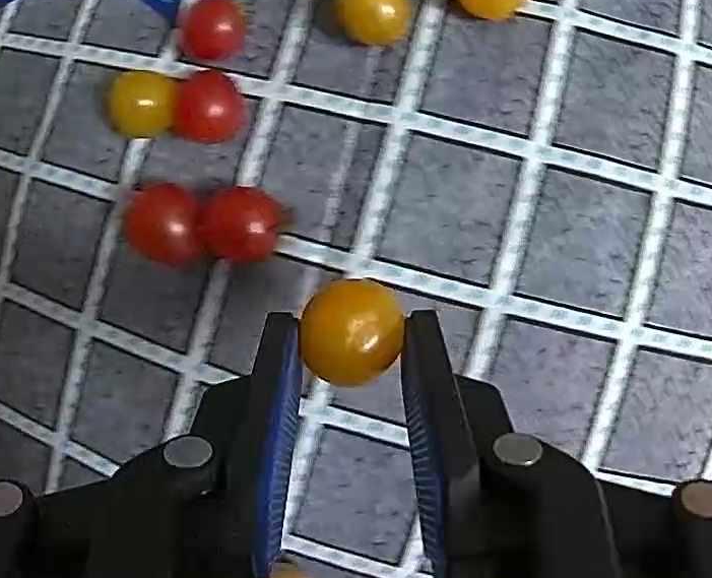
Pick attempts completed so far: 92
depth of the point at <621, 114>
A rough figure will do.
Approximately 0.16 metres.
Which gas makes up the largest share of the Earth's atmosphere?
Nitrogen
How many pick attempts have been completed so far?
92 pick attempts
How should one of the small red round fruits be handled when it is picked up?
It should be gripped gently, with light and even pressure, so that its skin does not split.
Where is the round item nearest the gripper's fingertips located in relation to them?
It is positioned between the two fingertips of the gripper.
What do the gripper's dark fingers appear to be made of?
They appear to be made of black plastic with blue ridged pads on the inside.
